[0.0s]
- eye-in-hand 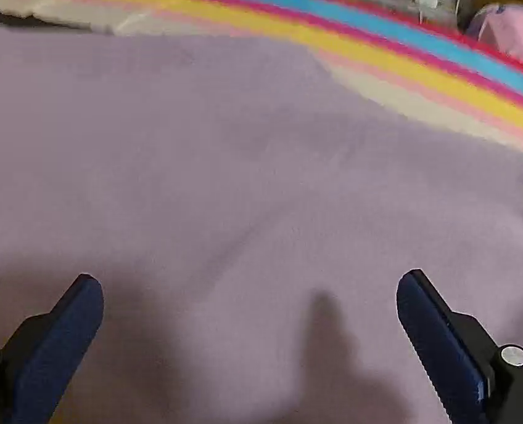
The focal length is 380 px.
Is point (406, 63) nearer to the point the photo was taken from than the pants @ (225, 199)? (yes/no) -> no
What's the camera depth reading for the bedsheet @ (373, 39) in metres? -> 0.380
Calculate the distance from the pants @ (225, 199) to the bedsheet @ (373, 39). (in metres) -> 0.288
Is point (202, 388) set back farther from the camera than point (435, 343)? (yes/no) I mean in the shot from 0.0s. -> yes
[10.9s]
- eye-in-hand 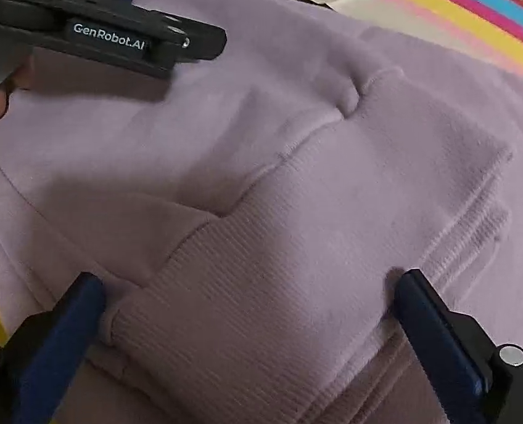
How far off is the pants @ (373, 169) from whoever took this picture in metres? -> 0.136
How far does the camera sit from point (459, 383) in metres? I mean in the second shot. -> 0.073
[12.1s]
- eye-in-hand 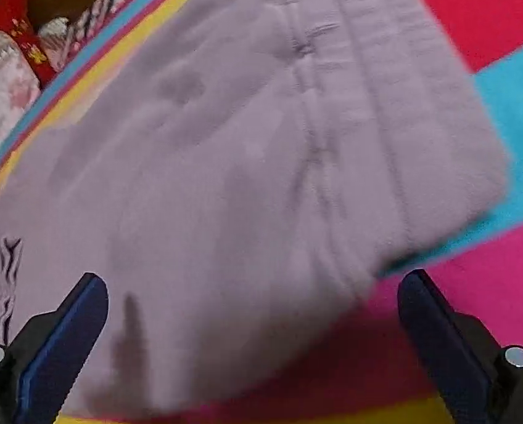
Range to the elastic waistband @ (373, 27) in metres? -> 0.149
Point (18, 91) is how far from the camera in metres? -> 1.079
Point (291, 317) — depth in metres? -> 0.134
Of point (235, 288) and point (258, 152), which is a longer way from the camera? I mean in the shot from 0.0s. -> point (258, 152)
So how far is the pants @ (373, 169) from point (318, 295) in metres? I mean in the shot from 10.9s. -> 0.054
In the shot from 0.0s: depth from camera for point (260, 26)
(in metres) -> 0.375
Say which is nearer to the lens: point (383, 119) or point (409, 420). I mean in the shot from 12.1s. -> point (409, 420)
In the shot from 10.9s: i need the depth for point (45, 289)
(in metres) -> 0.124
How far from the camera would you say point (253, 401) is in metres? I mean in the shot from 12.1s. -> 0.139
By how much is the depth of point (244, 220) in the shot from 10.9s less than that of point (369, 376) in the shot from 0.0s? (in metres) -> 0.023
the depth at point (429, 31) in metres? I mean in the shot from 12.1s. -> 0.137
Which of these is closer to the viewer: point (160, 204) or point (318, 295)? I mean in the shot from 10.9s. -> point (318, 295)
